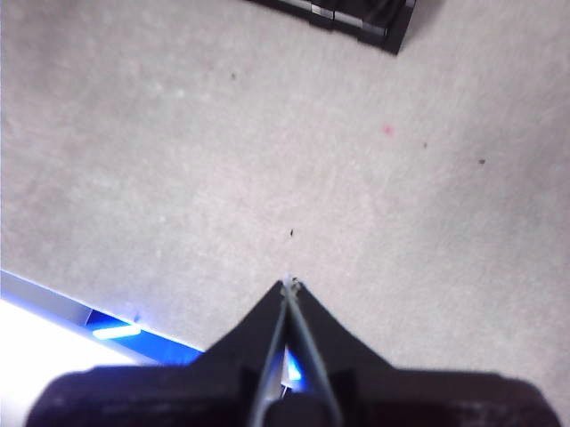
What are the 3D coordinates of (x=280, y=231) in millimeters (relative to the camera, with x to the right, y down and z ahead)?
(-11, 18, 371)

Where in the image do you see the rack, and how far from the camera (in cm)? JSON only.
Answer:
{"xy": [356, 18], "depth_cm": 37.3}

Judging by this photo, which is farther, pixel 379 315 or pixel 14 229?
pixel 14 229

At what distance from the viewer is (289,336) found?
4.68 inches

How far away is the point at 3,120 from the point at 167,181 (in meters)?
0.182

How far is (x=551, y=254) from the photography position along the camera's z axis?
1.160 ft

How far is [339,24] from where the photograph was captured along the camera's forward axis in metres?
0.380

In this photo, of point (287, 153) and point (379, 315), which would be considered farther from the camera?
point (287, 153)

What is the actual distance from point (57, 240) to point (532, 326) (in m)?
0.437

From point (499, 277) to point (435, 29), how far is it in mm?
238

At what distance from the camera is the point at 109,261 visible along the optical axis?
0.378 m

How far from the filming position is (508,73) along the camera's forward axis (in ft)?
1.229

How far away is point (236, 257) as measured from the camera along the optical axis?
0.371 m

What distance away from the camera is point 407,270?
0.360 metres

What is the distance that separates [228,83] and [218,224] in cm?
13.9

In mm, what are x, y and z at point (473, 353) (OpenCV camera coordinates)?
(156, 122, 348)

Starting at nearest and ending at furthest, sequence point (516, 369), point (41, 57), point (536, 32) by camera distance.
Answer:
point (516, 369) → point (536, 32) → point (41, 57)

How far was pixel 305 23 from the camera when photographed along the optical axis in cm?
39.6
